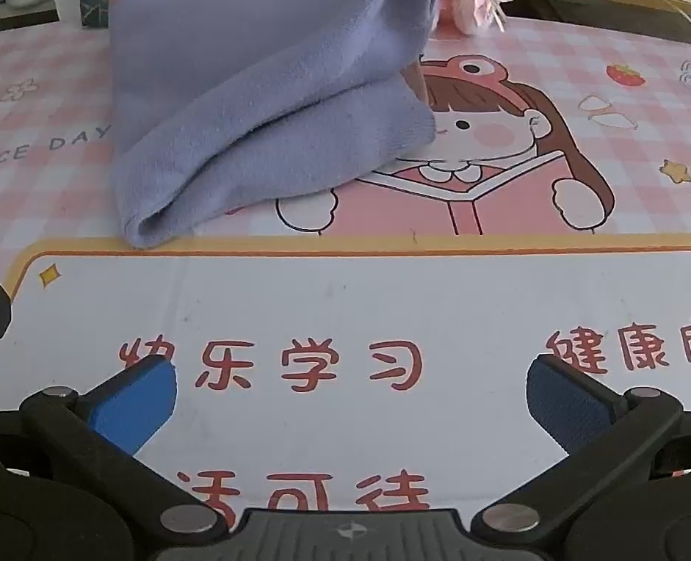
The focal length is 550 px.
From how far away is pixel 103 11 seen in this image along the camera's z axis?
0.466 meters

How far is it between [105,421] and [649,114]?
429 millimetres

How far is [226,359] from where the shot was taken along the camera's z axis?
9.37 inches

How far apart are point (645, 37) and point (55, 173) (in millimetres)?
563

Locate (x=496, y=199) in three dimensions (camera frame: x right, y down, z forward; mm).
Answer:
(87, -46, 306)

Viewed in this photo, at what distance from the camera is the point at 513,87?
15.37 inches

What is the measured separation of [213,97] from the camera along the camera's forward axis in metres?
0.281

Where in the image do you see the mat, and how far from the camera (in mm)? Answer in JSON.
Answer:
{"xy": [440, 298], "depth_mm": 260}

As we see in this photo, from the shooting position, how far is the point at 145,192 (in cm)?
27.4

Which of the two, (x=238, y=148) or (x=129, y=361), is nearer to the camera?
(x=129, y=361)

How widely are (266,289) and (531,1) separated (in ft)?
1.502

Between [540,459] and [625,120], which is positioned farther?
[625,120]

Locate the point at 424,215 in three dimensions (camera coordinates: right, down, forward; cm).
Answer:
(4.3, -3.5, 29.7)

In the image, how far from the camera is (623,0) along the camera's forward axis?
472mm

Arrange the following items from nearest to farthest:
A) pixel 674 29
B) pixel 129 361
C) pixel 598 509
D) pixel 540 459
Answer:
pixel 598 509 < pixel 540 459 < pixel 129 361 < pixel 674 29

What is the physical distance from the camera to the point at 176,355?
0.784 feet

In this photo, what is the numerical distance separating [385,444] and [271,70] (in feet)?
0.642

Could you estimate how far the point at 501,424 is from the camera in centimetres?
21.6
